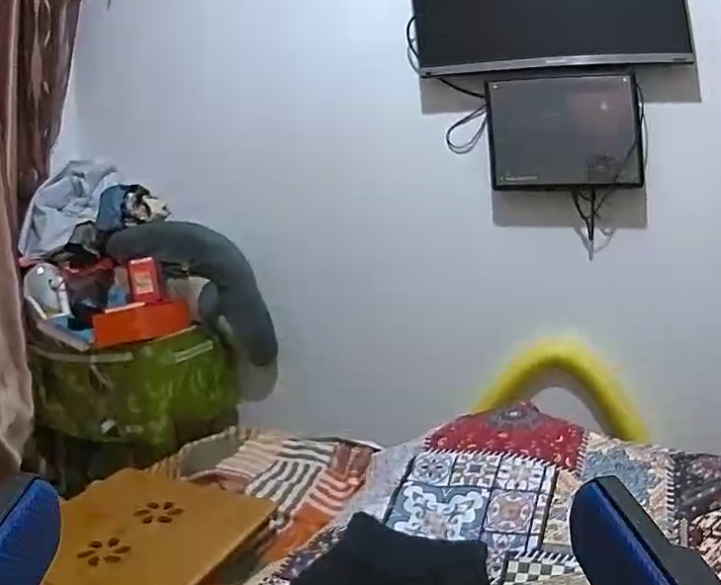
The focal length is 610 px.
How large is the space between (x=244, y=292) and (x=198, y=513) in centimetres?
95.2

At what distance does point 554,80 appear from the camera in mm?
1414

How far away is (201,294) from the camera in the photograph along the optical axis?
1743 mm

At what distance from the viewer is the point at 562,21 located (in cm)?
137.9

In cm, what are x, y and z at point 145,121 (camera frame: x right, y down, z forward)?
(-73.3, -60.1, 197.6)

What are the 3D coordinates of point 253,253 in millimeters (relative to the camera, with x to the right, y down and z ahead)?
(-333, -123, 1897)

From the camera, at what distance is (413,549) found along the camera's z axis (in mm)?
698

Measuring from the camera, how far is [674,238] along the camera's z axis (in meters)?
1.428

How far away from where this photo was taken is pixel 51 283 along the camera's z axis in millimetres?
1794

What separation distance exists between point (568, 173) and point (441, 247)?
412 mm

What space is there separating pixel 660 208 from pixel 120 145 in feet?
5.750

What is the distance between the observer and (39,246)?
182.9 cm

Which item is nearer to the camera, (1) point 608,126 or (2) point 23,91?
(1) point 608,126

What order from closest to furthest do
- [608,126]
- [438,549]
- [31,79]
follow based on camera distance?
[438,549] → [608,126] → [31,79]

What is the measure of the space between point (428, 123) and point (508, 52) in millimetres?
304

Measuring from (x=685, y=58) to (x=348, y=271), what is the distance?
1.110m

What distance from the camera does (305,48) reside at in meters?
1.727

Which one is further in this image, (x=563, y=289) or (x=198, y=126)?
(x=198, y=126)

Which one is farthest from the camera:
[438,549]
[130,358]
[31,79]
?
[31,79]

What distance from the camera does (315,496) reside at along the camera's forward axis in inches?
42.24

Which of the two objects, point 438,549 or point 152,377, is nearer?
point 438,549

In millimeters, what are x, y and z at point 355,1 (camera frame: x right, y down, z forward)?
(-2, -847, 1646)

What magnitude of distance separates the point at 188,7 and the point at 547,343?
1.559 meters
